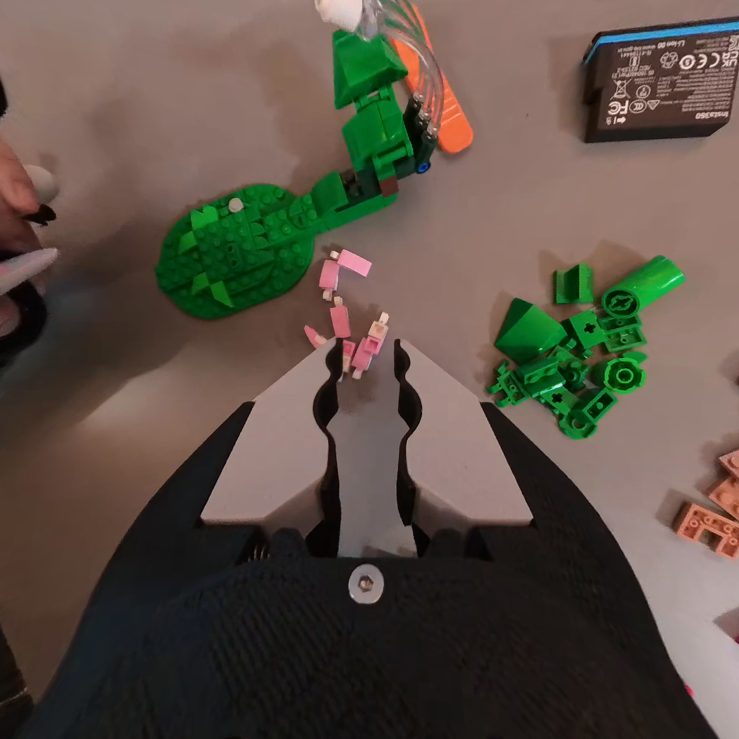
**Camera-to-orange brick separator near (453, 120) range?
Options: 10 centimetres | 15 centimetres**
15 centimetres

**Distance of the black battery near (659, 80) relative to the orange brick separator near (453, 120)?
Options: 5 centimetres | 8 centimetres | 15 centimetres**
8 centimetres

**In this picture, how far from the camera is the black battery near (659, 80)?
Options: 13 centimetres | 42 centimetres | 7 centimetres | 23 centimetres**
13 centimetres

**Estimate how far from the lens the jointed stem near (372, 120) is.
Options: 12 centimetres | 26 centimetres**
12 centimetres

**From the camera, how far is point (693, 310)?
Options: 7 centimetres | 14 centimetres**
14 centimetres

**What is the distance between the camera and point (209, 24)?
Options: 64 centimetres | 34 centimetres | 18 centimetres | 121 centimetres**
18 centimetres

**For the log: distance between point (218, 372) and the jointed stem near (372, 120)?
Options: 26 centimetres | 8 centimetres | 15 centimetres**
15 centimetres

